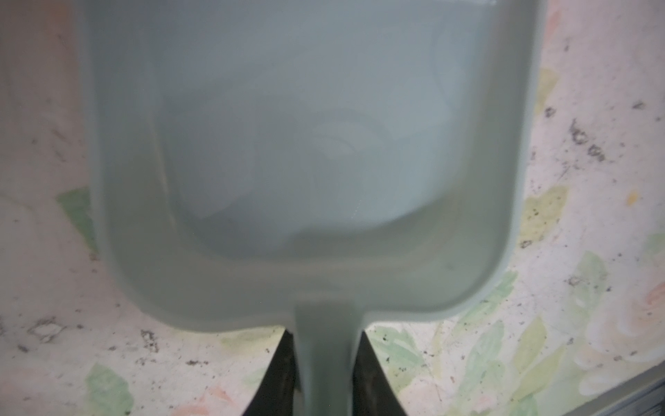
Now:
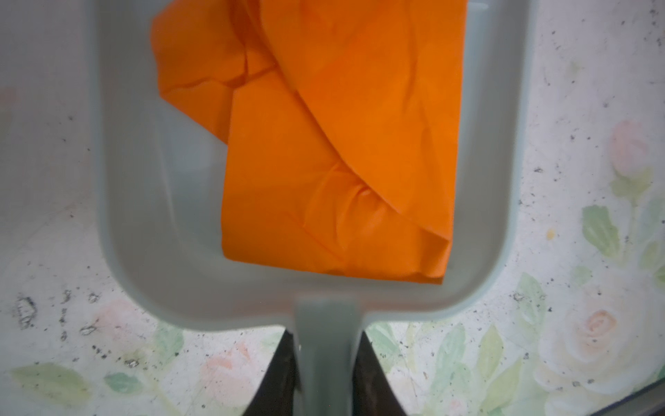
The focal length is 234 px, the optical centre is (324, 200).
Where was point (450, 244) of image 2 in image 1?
moved
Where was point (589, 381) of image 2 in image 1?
[632, 353]
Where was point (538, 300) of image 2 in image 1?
[597, 281]
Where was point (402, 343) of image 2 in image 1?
[427, 353]
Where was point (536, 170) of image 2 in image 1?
[636, 105]
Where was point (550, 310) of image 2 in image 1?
[608, 290]
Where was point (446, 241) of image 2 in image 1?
moved
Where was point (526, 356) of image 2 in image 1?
[570, 341]
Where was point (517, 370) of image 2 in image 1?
[557, 356]
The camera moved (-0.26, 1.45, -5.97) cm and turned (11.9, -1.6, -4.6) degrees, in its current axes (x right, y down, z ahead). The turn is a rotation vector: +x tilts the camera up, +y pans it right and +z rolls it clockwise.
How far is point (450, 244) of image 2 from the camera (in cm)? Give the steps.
In image 1: it moved, so can't triangulate
Depth by eye ≈ 7.7 cm
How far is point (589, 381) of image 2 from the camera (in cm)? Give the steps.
In image 1: (632, 353)
Lens distortion: small, but non-square pixels can throw off triangulation
Depth by eye ≈ 20.4 cm
